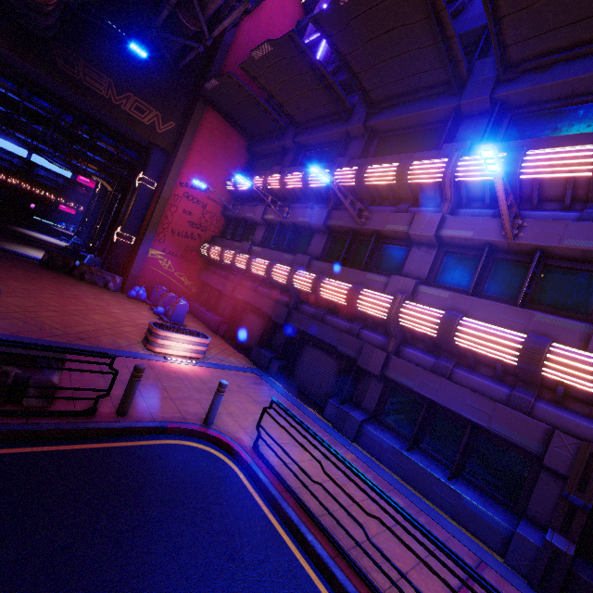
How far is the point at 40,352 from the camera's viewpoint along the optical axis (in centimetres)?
547

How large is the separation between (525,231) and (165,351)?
37.5 ft

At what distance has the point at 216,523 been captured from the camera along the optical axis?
184 inches

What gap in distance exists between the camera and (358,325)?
10.7 meters

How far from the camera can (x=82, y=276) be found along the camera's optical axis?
17.1 metres

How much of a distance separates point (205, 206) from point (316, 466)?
1726cm

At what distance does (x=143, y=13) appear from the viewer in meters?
16.9

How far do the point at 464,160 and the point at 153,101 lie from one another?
18223mm

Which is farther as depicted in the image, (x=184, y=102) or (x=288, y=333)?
(x=184, y=102)

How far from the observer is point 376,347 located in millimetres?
9789

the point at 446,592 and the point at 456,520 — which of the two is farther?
the point at 456,520

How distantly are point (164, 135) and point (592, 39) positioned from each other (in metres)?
19.7

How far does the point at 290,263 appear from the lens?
548 inches

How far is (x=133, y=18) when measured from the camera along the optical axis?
54.7 feet

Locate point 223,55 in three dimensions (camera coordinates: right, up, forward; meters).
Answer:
(-4.38, 14.53, 17.84)

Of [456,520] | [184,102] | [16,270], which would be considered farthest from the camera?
[184,102]

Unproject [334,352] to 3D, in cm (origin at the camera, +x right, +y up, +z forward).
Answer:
(143, -214, 1130)

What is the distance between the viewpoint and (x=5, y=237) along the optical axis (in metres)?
20.5

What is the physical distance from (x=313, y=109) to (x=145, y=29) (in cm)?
1159

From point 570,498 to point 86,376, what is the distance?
34.6 feet

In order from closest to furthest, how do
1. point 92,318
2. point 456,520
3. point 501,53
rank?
1. point 456,520
2. point 501,53
3. point 92,318

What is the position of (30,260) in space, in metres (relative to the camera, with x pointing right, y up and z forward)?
(-14.87, 1.99, 16.55)

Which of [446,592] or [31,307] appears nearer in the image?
[446,592]
